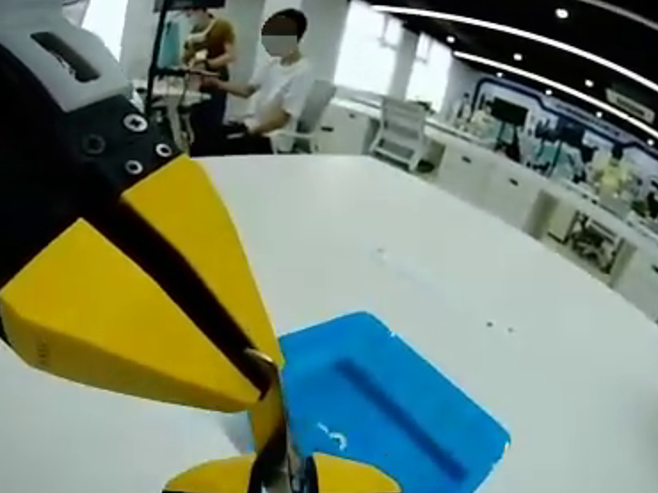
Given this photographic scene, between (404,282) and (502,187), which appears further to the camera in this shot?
(502,187)

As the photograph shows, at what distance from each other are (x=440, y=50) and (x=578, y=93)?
2.334 m

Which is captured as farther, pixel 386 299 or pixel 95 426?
pixel 386 299

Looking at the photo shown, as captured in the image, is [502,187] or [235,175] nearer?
[235,175]

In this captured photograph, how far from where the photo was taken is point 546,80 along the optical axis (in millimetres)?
4737

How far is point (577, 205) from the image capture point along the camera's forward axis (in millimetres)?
2144

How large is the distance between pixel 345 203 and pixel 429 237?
0.170m

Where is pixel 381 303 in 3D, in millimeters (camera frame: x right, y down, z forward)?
(62, 66, 433)

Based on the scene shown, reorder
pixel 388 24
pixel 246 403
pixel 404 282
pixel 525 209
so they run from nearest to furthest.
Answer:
1. pixel 246 403
2. pixel 404 282
3. pixel 525 209
4. pixel 388 24

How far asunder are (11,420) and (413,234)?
2.072 feet

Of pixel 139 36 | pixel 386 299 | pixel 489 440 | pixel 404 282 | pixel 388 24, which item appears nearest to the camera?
pixel 489 440

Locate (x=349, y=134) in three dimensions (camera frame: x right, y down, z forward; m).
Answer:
(0.183, -0.925, 3.017)

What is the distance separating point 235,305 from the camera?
65 millimetres

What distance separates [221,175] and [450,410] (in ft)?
1.977

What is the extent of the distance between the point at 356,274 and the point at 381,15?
5.223 m

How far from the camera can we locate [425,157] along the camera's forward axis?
274.9cm

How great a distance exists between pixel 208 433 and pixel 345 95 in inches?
178.74

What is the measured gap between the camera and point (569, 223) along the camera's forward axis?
144.53 inches

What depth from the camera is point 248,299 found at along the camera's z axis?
2.64 inches

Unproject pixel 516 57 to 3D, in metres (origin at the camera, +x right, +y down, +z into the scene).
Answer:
(2.944, -2.879, 4.721)

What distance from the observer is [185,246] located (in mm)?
62

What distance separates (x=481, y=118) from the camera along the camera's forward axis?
172.35 inches

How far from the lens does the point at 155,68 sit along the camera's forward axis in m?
1.522
